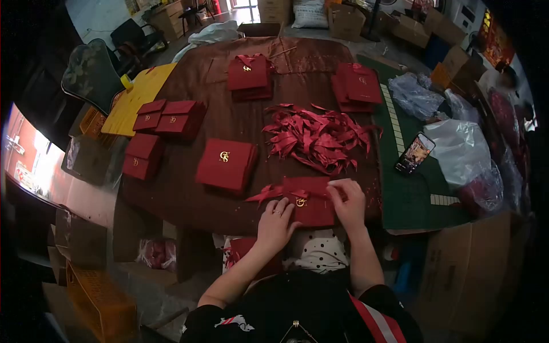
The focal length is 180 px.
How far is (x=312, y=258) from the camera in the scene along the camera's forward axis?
49.9 centimetres

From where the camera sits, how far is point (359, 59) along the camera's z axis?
73.8cm

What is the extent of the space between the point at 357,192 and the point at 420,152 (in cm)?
27.8

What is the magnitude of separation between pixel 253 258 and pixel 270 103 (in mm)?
516

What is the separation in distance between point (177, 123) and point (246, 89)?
0.292 metres

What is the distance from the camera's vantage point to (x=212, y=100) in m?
0.627

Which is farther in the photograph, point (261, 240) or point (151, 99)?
point (151, 99)

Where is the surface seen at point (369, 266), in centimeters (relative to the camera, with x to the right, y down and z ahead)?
(23.1, 23.0, 33.4)

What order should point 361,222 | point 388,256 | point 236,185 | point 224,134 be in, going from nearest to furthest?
1. point 361,222
2. point 236,185
3. point 224,134
4. point 388,256

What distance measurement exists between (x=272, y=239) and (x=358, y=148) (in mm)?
390

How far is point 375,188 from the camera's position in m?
0.481

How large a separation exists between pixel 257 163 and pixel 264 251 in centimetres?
26.3

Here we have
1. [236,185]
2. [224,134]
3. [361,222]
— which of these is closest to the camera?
[361,222]

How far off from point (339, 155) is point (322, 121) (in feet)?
0.406

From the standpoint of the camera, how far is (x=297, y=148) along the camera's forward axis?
1.713 feet

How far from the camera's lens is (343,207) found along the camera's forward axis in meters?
0.365

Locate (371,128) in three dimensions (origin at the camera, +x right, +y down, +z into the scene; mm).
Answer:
(347, -157, 546)

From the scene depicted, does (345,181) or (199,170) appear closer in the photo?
(345,181)

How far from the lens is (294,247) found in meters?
0.547

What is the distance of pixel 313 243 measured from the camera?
1.685 ft

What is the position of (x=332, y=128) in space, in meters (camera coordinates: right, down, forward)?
(0.186, -0.140, 0.525)

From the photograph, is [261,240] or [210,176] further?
[210,176]

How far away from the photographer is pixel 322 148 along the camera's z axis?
1.668 ft
